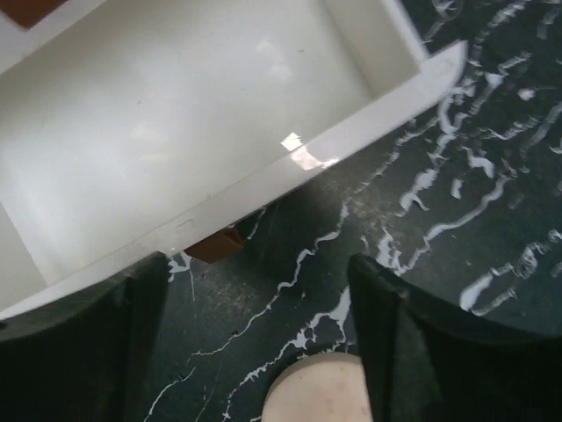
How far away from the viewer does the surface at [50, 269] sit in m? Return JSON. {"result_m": 0.244}
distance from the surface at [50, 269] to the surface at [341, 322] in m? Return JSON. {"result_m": 0.190}
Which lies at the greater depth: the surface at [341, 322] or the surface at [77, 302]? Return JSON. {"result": "surface at [341, 322]"}
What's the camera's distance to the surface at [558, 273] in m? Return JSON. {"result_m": 0.228}
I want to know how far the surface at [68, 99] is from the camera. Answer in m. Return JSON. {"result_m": 0.238}
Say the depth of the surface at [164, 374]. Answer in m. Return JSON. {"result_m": 0.243}
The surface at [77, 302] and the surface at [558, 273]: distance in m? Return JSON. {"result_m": 0.256}
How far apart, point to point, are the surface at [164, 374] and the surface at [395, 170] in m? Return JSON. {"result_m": 0.194}
